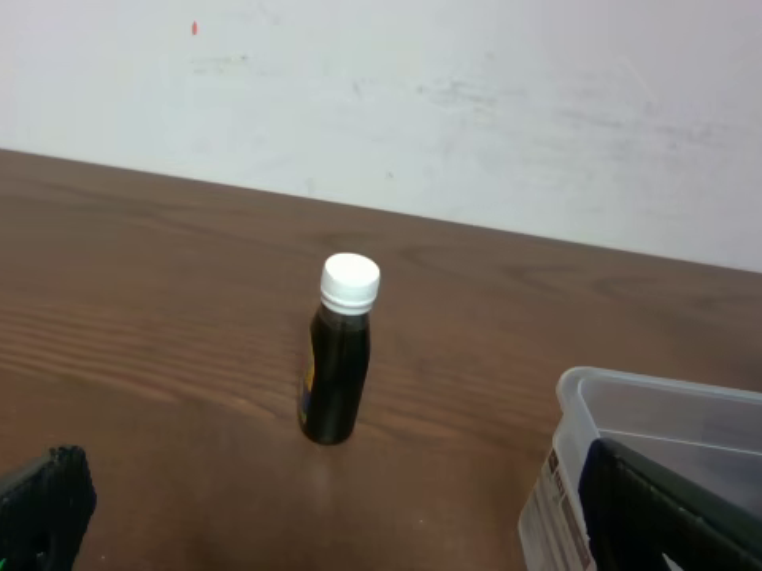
Since the dark bottle won't move, the container at (x=738, y=438) must go to the left in the image to meet it.
Along the image's vertical axis, the container at (x=738, y=438) is displaced from the dark bottle in this direction: down.
